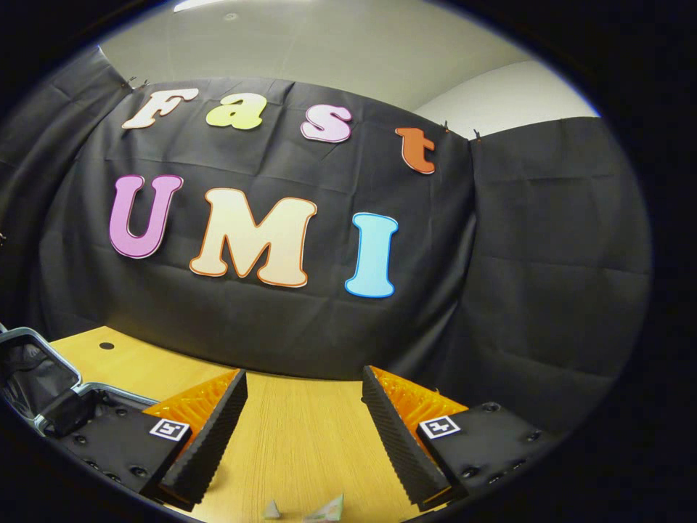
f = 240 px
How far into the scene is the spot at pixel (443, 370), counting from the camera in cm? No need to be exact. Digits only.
86
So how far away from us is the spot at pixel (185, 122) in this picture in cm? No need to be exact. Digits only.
55
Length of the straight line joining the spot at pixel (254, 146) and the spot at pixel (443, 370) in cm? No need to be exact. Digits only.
124
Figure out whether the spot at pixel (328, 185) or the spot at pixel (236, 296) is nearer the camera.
spot at pixel (236, 296)
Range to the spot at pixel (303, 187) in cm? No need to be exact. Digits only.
70
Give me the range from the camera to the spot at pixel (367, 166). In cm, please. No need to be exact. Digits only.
79
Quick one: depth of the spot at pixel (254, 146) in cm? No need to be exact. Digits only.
64
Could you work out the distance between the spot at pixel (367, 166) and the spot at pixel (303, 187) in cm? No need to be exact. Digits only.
27
